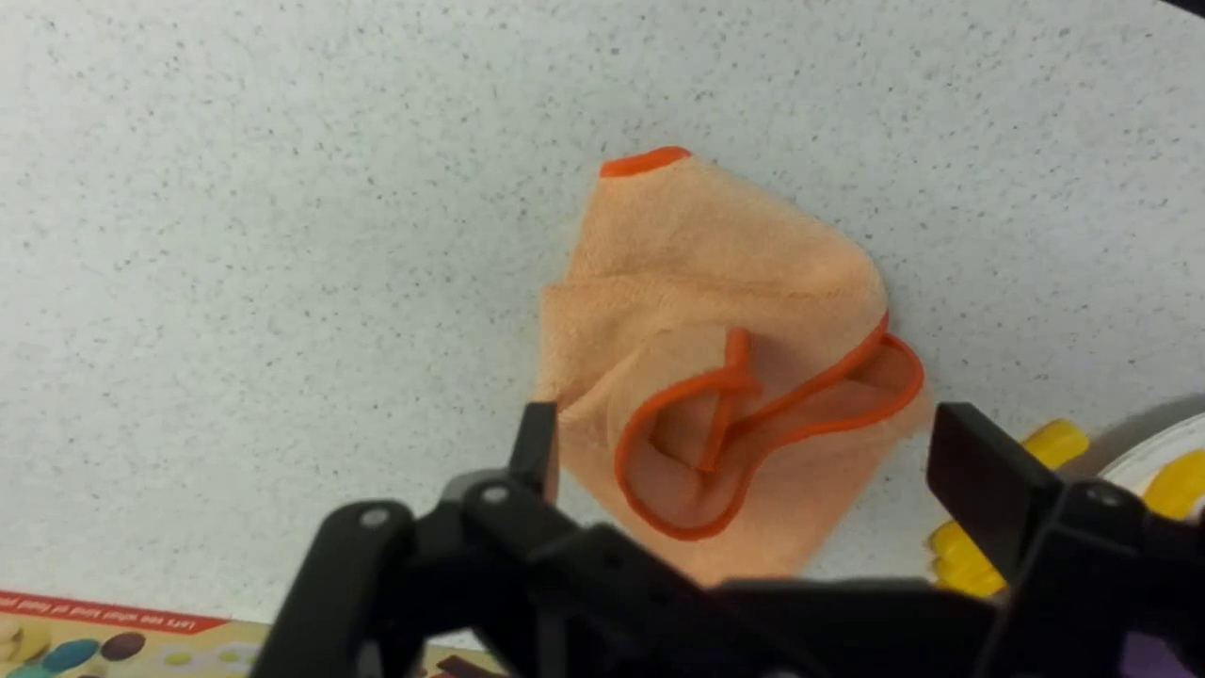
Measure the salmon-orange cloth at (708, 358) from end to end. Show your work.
Actual size ≈ 13.9 cm
Edge pixels: (593, 494), (824, 224)
Size in pixels = √((824 - 593)² + (494 - 224)²) = 355 px
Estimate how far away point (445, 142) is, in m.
0.238
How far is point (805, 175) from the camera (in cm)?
24.4
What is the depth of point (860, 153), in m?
0.241
